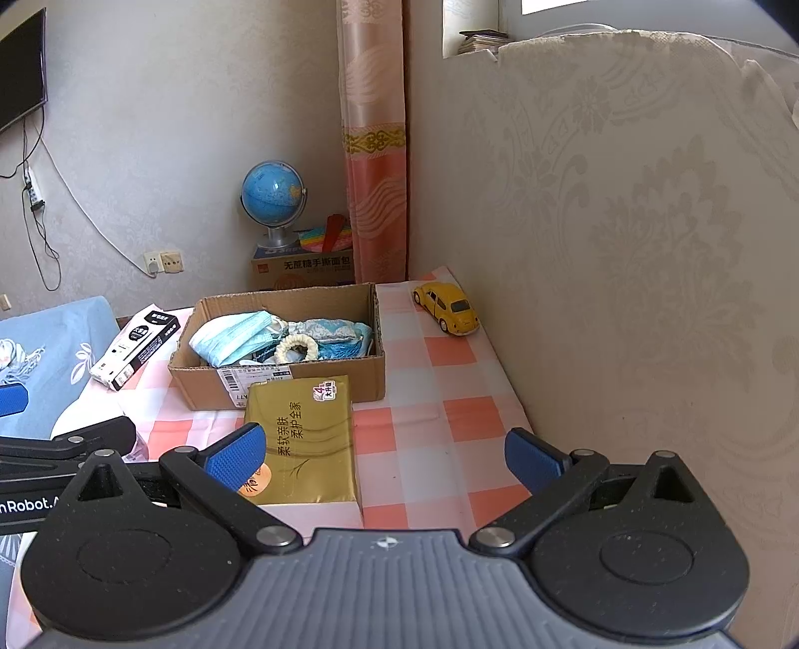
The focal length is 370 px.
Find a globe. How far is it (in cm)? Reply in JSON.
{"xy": [273, 190], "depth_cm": 101.0}
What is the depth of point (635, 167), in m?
0.176
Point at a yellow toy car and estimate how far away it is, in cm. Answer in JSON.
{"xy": [448, 305], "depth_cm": 47.4}
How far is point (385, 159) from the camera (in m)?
0.814
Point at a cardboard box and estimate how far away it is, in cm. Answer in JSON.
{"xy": [200, 384], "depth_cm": 35.0}
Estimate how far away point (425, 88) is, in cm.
60.9
